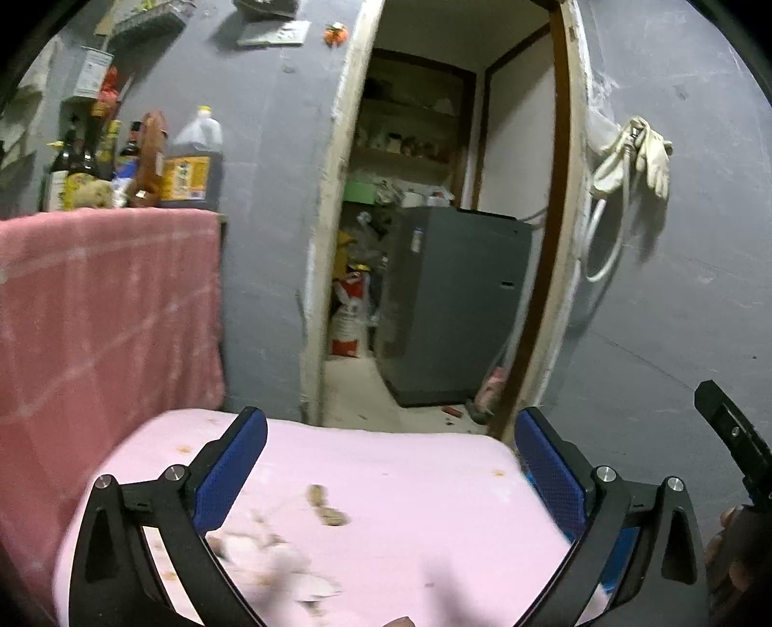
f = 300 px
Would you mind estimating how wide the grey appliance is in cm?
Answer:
64.1
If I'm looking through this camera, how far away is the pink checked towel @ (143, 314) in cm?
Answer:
28.4
